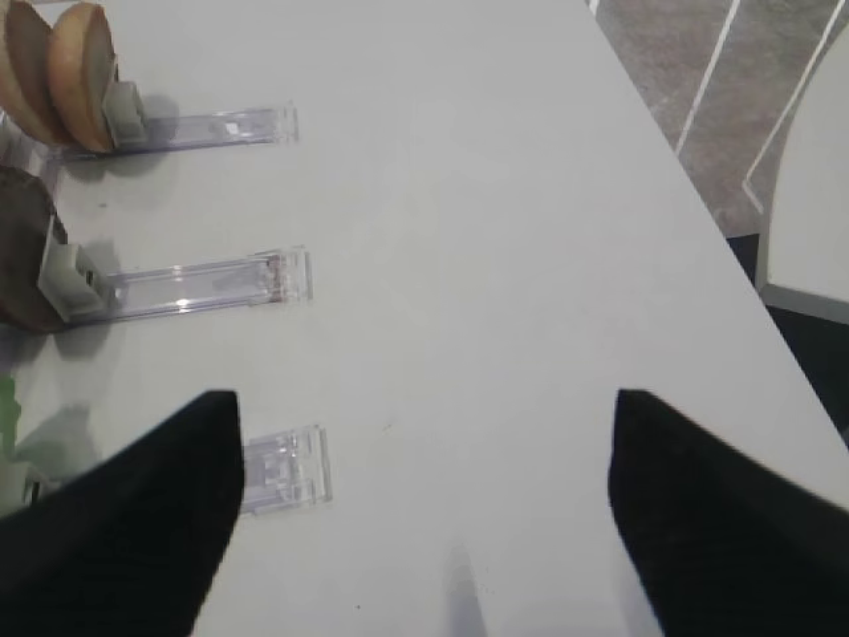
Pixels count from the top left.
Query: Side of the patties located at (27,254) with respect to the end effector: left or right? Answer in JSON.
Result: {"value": "left"}
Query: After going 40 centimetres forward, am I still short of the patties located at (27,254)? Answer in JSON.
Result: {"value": false}
